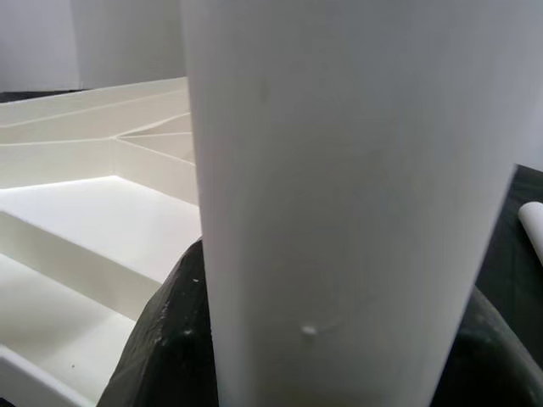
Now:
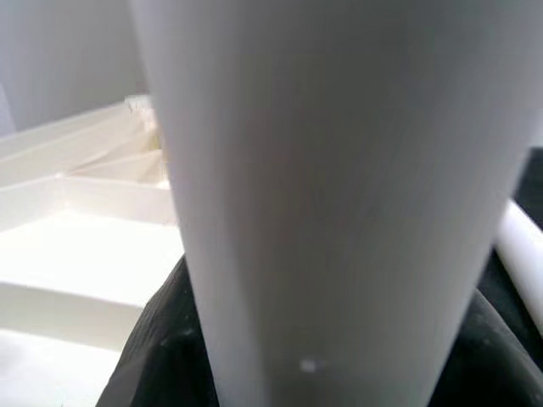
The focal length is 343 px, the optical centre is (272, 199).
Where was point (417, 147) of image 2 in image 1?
out of view
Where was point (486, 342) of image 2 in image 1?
on the gripper
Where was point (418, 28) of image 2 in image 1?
out of view
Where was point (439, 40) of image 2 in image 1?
out of view
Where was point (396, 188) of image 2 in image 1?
out of view
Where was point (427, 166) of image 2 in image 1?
out of view
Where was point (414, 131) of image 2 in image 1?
out of view
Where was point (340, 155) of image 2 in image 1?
out of view
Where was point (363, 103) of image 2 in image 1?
out of view
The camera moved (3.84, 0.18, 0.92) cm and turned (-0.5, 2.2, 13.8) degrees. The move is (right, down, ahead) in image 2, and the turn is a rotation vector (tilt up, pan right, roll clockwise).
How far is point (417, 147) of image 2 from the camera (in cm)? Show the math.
In image 1: out of view, so can't triangulate
Depth by eye ≈ 4.5 cm
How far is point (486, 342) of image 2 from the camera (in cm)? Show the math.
In image 1: it moves with the camera, so can't triangulate
Depth by eye ≈ 5.9 cm
